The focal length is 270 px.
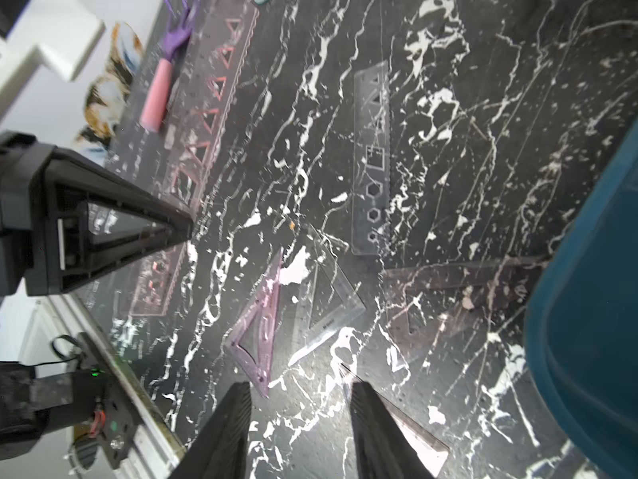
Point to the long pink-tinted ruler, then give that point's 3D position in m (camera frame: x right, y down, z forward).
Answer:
(211,90), at (-0.150, -0.192, 0.363)

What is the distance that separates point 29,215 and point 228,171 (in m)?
0.219

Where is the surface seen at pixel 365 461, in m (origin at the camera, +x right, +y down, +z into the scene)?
(0.014, 0.063, 0.082)

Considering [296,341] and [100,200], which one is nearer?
[100,200]

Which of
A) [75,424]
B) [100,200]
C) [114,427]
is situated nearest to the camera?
[100,200]

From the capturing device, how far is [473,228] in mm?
196

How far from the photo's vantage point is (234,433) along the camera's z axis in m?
0.074

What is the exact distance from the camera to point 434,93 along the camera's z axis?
22.5 centimetres

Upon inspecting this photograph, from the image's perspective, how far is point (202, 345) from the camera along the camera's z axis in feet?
0.960

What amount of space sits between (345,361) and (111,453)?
0.339m

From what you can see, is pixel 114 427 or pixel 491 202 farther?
pixel 114 427

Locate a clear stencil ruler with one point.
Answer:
(361, 124)

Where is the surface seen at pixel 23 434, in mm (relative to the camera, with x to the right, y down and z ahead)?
(-332, 205, 276)

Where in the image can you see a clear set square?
(329,327)

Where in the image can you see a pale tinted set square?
(422, 439)

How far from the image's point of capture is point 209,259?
31.0cm

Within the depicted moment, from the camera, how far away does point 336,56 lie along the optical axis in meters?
0.275

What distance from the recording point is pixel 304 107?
0.283 metres

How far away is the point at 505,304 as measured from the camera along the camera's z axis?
18.0 cm

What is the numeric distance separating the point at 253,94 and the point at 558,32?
0.276 metres

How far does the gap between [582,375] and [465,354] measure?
0.055 metres

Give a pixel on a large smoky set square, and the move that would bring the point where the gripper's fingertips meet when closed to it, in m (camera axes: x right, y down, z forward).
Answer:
(467, 280), offset (0.108, -0.025, 0.097)

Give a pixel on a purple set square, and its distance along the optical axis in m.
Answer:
(268, 324), 0.258 m
